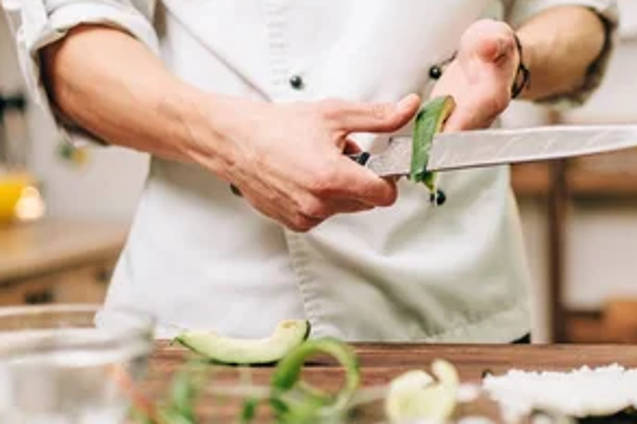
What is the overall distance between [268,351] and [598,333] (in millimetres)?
3553

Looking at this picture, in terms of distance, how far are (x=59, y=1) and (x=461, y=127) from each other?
1.29 ft

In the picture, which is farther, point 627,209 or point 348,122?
point 627,209

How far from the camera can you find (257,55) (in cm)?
113

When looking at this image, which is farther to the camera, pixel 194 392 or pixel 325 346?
pixel 325 346

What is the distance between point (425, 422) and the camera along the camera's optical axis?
64cm

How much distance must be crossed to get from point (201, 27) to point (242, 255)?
0.74 feet

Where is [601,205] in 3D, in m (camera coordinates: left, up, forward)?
(-1.11, 0.02, 4.48)

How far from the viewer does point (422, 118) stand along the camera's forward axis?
2.90ft

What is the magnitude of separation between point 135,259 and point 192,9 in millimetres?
252

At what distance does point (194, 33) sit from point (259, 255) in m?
0.23

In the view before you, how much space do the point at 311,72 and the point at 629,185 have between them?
10.5ft

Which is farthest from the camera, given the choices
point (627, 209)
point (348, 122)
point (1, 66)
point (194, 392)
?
point (627, 209)

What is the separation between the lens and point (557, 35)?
1200 mm

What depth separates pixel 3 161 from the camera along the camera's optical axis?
362 centimetres

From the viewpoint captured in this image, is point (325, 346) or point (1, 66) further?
point (1, 66)

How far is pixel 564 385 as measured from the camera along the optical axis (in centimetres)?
73

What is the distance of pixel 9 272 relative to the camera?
2231 mm

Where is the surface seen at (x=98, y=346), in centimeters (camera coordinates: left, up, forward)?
(11, -7, 63)

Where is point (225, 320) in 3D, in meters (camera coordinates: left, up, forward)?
(0.09, -0.10, 1.11)

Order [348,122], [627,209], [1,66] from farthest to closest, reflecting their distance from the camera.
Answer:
[627,209]
[1,66]
[348,122]

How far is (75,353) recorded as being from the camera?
2.06 feet

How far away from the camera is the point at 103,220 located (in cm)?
370
